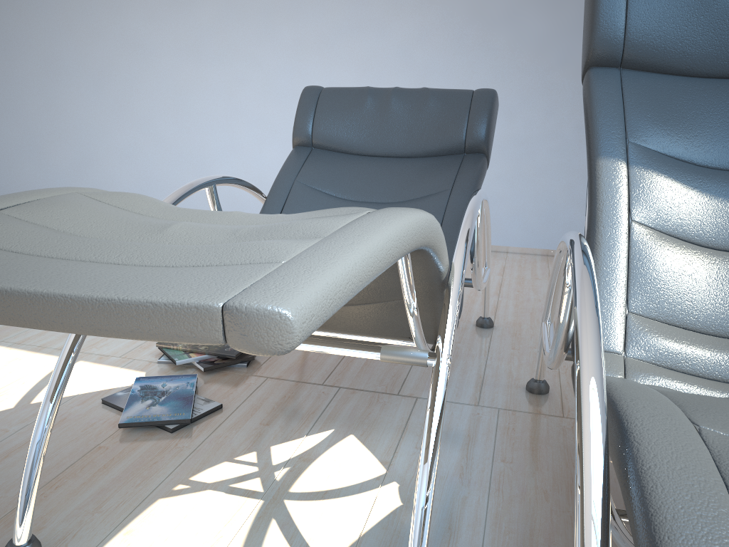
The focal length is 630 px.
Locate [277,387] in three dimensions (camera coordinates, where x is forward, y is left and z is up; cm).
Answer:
(202, 28, -36)

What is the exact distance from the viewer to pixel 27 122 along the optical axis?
4.77m

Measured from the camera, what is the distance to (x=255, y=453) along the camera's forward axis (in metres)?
1.63

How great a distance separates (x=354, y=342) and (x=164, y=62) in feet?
11.4

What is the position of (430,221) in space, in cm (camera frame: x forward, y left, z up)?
(103, -11, 8)

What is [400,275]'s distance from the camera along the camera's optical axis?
1.04 m

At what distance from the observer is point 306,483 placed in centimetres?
150

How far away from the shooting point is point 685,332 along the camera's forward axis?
1.24 meters

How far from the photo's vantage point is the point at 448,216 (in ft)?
6.29

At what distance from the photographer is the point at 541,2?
3702 mm

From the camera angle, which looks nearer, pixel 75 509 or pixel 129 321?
pixel 129 321

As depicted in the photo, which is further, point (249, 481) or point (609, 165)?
point (249, 481)

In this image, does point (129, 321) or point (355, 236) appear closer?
point (129, 321)

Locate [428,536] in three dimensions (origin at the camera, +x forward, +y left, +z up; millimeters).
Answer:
(1043, -105, -435)

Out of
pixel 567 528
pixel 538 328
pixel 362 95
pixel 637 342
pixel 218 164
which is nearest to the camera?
pixel 637 342

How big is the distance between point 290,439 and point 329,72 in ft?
9.79

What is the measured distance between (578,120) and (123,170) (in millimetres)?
3192

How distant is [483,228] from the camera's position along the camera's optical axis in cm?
213

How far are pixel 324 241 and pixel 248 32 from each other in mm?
3831

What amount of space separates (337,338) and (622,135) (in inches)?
32.7

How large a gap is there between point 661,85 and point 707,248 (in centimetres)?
42

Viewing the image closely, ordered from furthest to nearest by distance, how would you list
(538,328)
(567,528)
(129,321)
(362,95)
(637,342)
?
(538,328)
(362,95)
(567,528)
(637,342)
(129,321)

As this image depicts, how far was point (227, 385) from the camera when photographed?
79.5 inches
